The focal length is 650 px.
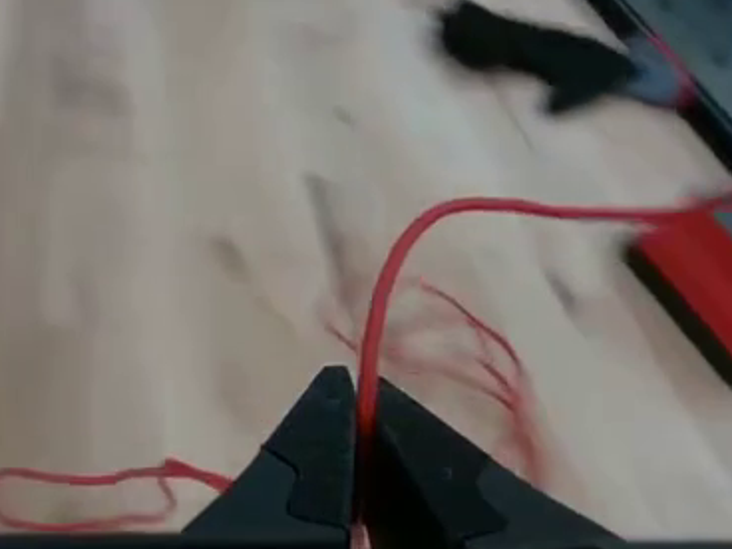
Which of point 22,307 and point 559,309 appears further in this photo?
point 559,309

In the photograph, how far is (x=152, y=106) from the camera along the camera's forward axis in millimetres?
359

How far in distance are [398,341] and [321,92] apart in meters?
0.191

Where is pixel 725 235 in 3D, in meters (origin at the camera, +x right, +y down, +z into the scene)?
(0.194, -0.021, 0.372)

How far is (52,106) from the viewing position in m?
0.332

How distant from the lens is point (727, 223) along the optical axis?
1.232 ft

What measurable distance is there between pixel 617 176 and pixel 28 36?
399 millimetres

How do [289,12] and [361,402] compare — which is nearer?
[361,402]

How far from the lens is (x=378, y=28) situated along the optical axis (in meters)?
0.499

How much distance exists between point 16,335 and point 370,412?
0.212m

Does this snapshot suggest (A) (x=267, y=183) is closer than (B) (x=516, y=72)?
Yes

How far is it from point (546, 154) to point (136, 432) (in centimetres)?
34.2

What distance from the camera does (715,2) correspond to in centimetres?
313.9

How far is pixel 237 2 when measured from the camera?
456mm

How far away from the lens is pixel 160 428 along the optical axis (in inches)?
9.61

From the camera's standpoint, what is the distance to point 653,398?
13.73 inches

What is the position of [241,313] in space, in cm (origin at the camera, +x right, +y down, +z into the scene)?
(-5.8, 1.8, 29.2)

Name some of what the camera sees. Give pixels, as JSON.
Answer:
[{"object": "thin red cord", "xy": [384, 285]}]
